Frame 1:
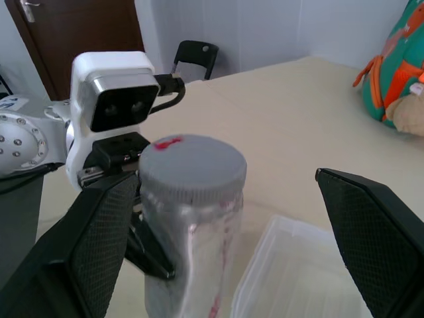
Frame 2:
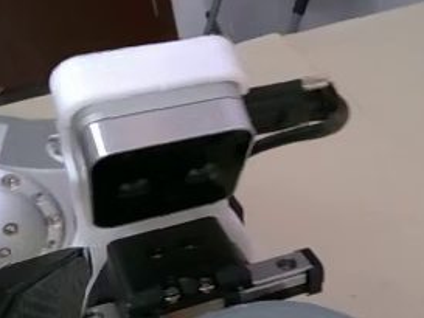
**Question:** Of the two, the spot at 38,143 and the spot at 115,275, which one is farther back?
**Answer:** The spot at 38,143 is deeper.

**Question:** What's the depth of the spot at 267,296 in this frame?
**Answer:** 7.2 inches or so.

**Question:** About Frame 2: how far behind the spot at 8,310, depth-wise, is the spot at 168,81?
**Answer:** Approximately 3.4 inches.

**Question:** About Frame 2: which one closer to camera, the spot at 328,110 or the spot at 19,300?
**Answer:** That would be the spot at 19,300.

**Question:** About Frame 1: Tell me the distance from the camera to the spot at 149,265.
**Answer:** 5.3 inches from the camera.

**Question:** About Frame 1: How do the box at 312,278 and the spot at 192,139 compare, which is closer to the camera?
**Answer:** The nearer one is the spot at 192,139.

